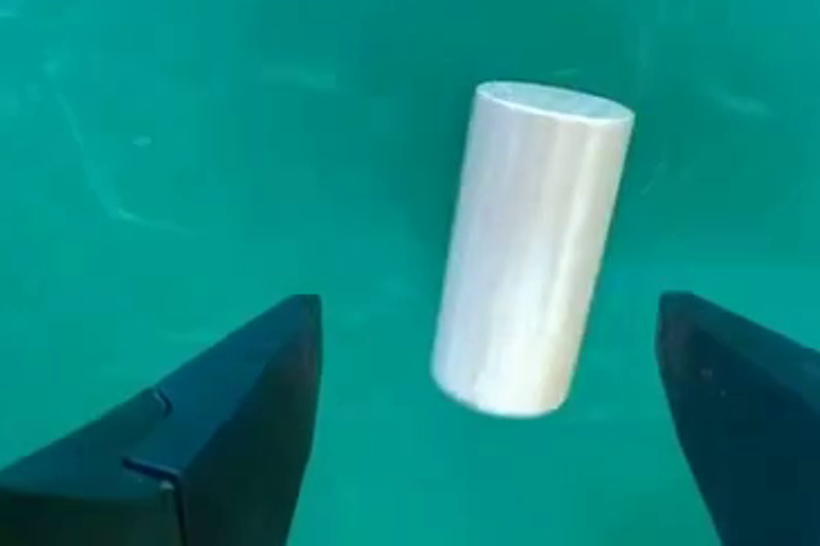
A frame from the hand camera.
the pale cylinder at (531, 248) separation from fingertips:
2.7 cm
